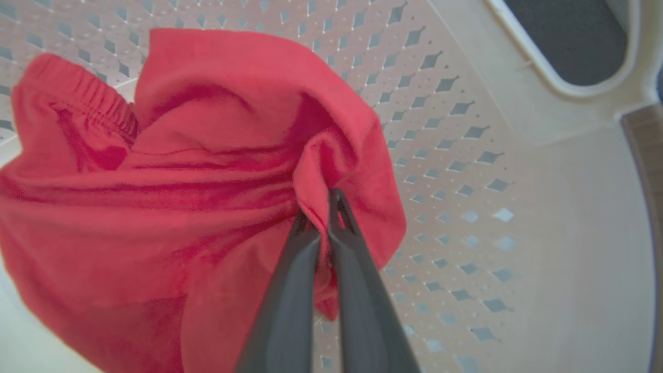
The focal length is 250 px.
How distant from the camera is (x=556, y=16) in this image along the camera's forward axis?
0.651 ft

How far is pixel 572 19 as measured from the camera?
0.629 ft

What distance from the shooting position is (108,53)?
0.130 meters

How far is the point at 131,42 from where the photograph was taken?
0.437 ft

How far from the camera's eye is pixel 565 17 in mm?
194
